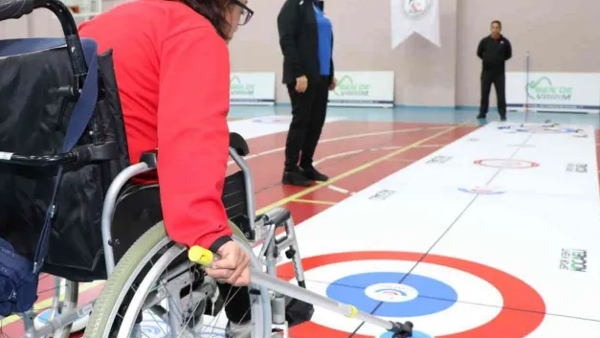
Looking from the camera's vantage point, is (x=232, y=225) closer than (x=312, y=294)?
Yes

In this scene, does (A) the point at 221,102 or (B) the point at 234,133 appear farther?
(B) the point at 234,133

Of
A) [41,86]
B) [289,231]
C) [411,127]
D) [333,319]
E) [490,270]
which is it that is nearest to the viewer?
[41,86]

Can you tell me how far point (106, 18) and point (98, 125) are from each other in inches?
12.0

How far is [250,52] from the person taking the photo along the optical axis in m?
14.2

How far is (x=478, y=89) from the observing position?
1224 centimetres

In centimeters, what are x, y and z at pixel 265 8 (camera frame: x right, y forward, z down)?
(-74, 1367, -348)

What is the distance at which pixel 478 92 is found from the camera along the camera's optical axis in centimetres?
1225

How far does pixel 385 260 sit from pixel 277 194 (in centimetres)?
165

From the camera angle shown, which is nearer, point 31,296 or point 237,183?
point 31,296

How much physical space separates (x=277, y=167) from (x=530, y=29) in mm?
7706

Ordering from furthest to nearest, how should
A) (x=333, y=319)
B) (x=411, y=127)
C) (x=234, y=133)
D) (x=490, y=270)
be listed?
(x=411, y=127) → (x=490, y=270) → (x=333, y=319) → (x=234, y=133)

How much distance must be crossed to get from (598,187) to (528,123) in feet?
15.9

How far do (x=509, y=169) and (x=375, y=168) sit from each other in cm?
116

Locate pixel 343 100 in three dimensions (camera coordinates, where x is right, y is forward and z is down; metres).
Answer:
(0.90, 13.44, -1.45)

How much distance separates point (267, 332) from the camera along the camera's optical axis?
64.9 inches

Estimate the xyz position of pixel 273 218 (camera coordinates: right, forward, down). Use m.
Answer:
(-0.08, 1.87, 0.15)

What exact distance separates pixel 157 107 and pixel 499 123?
875 centimetres

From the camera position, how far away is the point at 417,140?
7.81 m

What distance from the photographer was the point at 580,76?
37.8 feet

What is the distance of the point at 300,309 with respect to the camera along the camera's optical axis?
193 cm

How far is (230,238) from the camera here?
1.33 metres

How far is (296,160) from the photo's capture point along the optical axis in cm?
502
